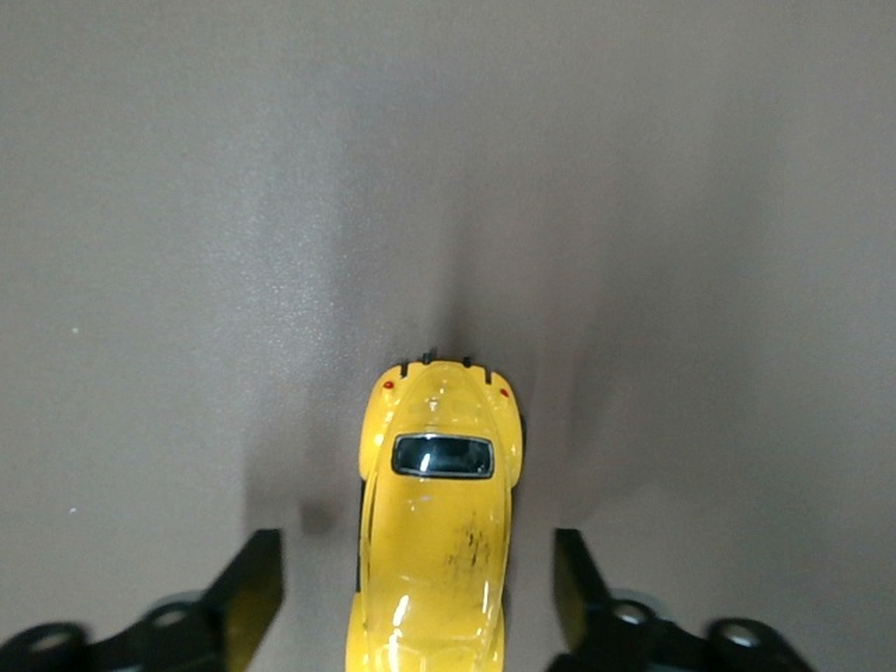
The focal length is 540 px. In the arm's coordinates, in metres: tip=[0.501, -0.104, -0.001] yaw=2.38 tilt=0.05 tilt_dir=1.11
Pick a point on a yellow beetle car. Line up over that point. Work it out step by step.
Yellow beetle car: pixel (436, 532)
Going straight down, the gripper lands at: (418, 547)
Offset right in the picture ≈ 0.006 m
Offset up in the picture ≈ 0.018 m
Picture right, in the arm's axes = (cos(yaw), sin(yaw)) = (cos(2.38), sin(2.38)) = (-0.724, 0.690)
Picture up, in the arm's axes = (-sin(yaw), cos(yaw)) = (-0.690, -0.724)
Move = offset right × picture right + offset up × picture up = 0.006 × (-0.724, 0.690) + 0.018 × (-0.690, -0.724) = (-0.017, -0.009) m
Goal = tip + move = (0.501, -0.104) + (-0.017, -0.009) = (0.484, -0.113) m
Length of the move = √((-0.017)² + (-0.009)²) = 0.019 m
Already lined up (within 0.02 m)? 0.019 < 0.02, so yes
